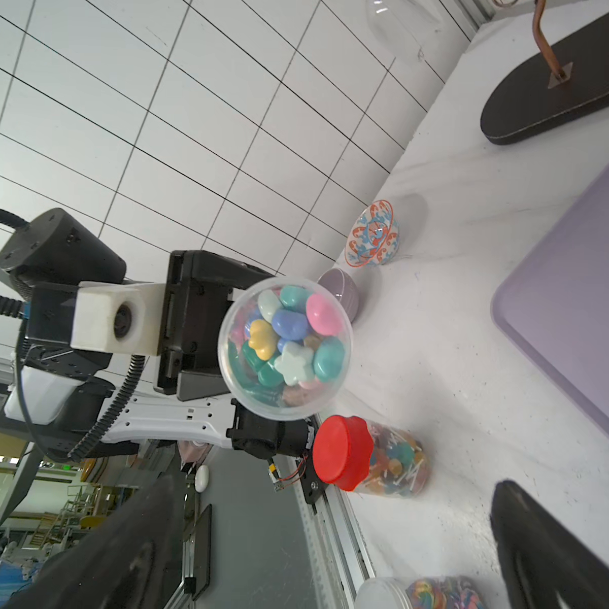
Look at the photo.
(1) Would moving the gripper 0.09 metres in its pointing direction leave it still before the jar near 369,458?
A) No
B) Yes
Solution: B)
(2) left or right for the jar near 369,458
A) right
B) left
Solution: A)
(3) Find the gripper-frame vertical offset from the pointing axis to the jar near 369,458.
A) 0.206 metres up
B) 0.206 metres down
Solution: B)
